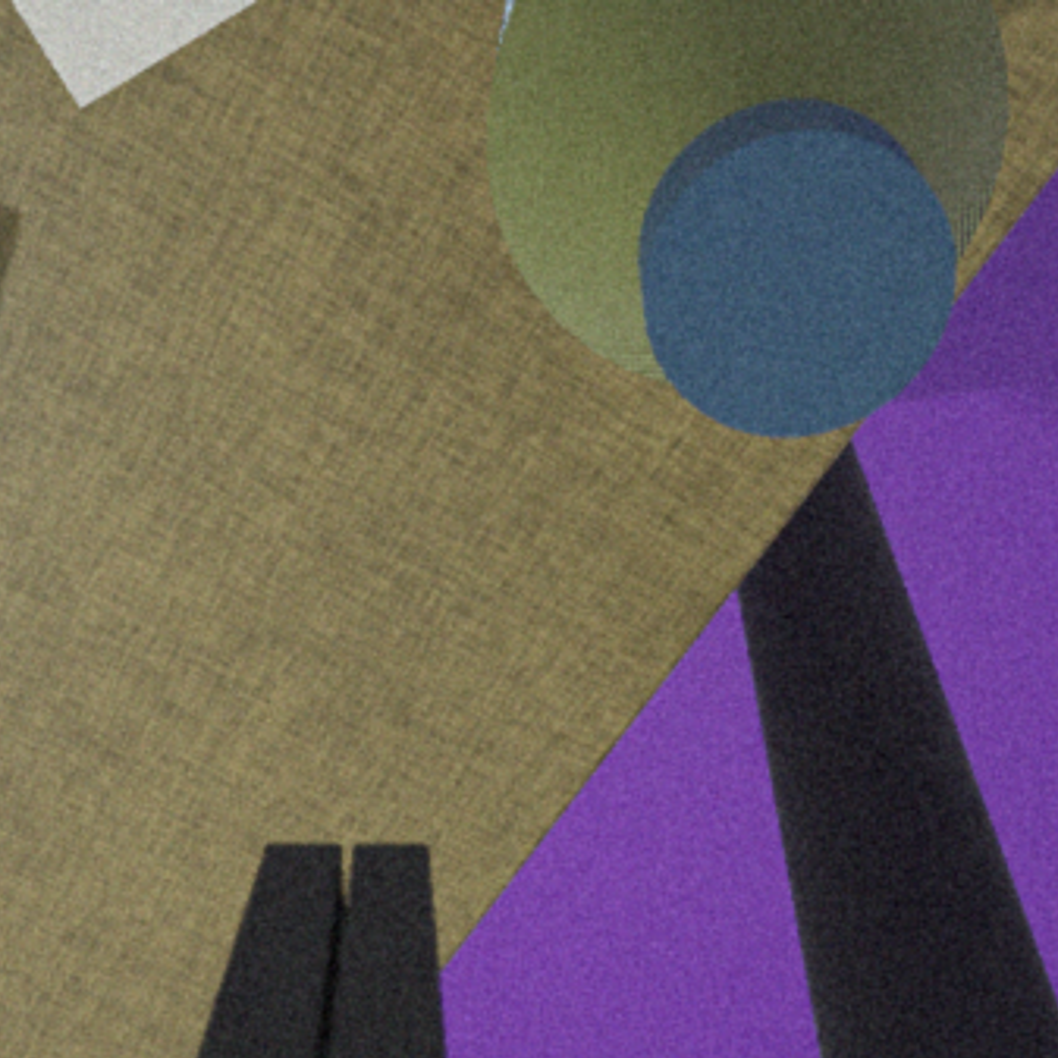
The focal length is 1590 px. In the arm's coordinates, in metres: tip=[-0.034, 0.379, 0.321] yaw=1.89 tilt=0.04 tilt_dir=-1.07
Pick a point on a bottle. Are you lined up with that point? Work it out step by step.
Bottle: at (764, 205)
Spot straight below the gripper: (489, 152)
Offset right in the image ~ 0.034 m
Offset up in the image ~ 0.042 m (measured in the arm's xy plane; from this camera angle, the point appears below the landing spot)
Image right, in the arm's axes = (cos(yaw), sin(yaw)) = (cos(1.89), sin(1.89)) = (-0.314, 0.949)
Image up, in the arm's axes = (-sin(yaw), cos(yaw)) = (-0.949, -0.314)
Move = offset right * image right + offset up * image up = 0.034 * (-0.314, 0.949) + 0.042 * (-0.949, -0.314) = (-0.051, 0.019) m
Target = tip + move = (-0.034, 0.379) + (-0.051, 0.019) = (-0.085, 0.398) m
Distance to move = sqrt((-0.051)**2 + 0.019**2) = 0.054 m
Lined up (within 0.02 m)? 0.054 >= 0.02, so no
